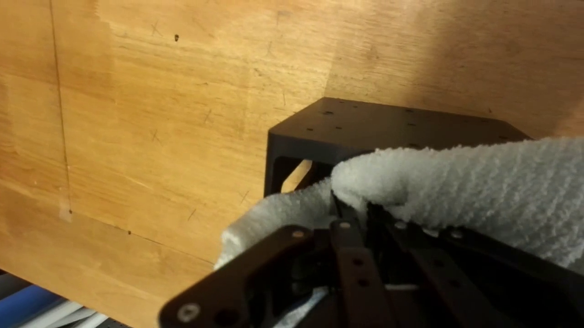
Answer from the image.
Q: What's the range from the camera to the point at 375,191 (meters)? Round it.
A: 0.14 meters
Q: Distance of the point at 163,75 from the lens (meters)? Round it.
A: 0.32 meters
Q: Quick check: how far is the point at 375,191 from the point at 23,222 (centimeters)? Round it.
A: 51 centimeters
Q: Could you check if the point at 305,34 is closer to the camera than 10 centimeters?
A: no
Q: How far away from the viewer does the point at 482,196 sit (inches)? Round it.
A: 5 inches
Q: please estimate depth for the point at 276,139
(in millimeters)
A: 156 millimeters
